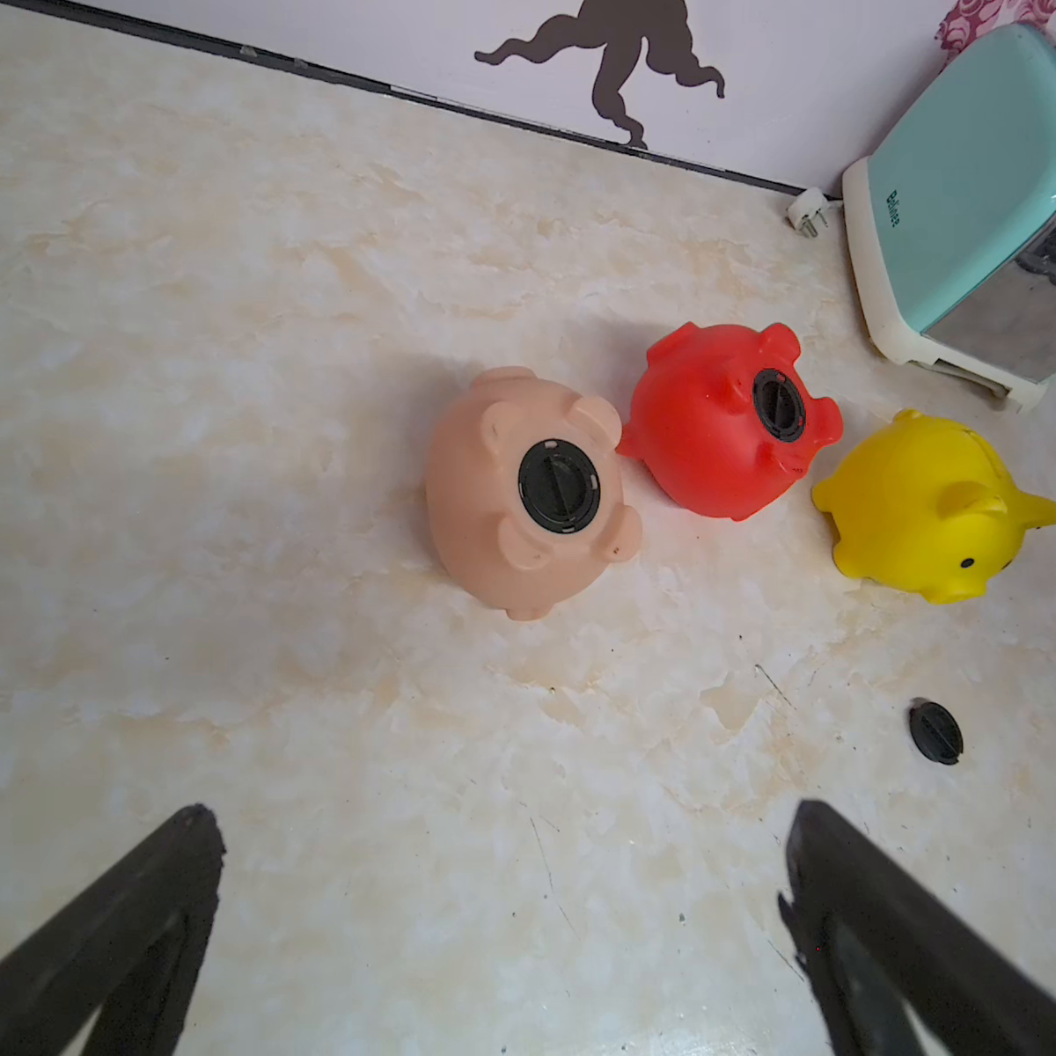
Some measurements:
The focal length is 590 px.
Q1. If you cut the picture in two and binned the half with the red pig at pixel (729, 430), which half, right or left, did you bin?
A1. Right

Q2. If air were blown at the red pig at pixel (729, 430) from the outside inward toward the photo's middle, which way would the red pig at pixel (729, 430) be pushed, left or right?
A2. Left

